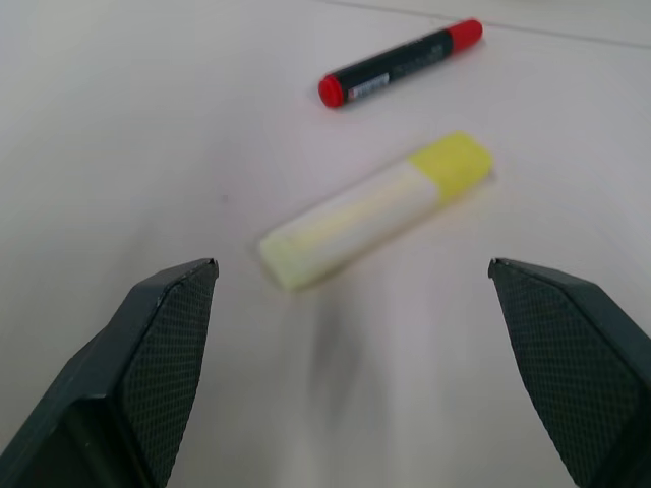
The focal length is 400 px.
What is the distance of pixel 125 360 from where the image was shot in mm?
59

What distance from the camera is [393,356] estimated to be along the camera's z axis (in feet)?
0.447

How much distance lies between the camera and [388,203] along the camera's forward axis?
0.160 meters

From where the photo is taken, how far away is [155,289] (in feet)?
0.242

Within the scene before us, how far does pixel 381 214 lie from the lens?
159mm

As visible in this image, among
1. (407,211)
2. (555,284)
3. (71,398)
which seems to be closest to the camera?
(71,398)

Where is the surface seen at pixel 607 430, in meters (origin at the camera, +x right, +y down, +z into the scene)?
(0.044, 0.029, 0.061)

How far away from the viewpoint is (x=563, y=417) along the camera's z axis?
7.3 centimetres

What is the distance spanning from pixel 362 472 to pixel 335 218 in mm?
87

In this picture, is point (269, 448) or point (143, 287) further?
point (269, 448)

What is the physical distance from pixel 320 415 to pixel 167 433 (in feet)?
0.213

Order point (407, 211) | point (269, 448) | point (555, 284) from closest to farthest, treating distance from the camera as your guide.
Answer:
point (555, 284) → point (269, 448) → point (407, 211)

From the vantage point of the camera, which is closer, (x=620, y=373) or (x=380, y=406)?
(x=620, y=373)

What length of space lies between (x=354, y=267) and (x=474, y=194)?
0.070 m

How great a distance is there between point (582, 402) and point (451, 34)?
0.229 metres

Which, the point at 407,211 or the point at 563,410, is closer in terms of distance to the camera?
the point at 563,410

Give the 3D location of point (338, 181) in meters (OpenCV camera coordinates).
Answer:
(0.008, -0.029, 0.186)

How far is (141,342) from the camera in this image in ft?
0.204

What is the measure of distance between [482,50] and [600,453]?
0.250 m

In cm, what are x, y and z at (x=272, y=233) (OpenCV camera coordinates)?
(-2.0, -0.4, 16.8)

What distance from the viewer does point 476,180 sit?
179mm

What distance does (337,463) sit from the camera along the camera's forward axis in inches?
4.58
